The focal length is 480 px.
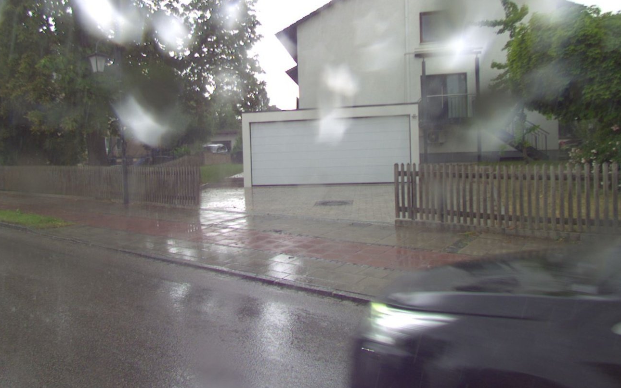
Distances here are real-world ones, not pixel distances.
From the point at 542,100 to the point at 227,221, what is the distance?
26.3 ft

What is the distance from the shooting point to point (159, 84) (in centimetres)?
1811

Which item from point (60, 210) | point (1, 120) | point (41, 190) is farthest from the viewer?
point (1, 120)

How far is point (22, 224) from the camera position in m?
10.4

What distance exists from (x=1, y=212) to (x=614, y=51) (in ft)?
48.5

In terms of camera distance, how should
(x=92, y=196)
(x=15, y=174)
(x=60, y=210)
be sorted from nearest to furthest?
(x=60, y=210) → (x=92, y=196) → (x=15, y=174)

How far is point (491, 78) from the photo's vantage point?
70.8ft

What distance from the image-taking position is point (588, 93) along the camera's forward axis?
1038 centimetres

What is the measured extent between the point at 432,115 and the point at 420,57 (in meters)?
2.91

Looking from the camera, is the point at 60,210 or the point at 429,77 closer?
the point at 60,210

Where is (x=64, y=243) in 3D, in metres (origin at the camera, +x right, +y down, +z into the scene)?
(-4.61, 0.92, 8.62)

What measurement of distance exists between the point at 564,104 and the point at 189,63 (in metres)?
14.0

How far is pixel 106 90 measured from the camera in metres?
16.3

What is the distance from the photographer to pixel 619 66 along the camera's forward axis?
9.94 m

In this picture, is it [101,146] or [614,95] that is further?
[101,146]

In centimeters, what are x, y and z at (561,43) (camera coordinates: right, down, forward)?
(514, -304, 1036)

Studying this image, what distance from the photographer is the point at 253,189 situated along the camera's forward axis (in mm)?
16654

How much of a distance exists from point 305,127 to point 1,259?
45.3 feet

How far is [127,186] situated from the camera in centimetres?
1358

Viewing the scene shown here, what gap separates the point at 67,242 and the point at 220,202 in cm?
530

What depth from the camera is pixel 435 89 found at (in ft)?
72.1

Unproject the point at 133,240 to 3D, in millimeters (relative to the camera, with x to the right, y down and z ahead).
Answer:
(-3184, 820, 8389)
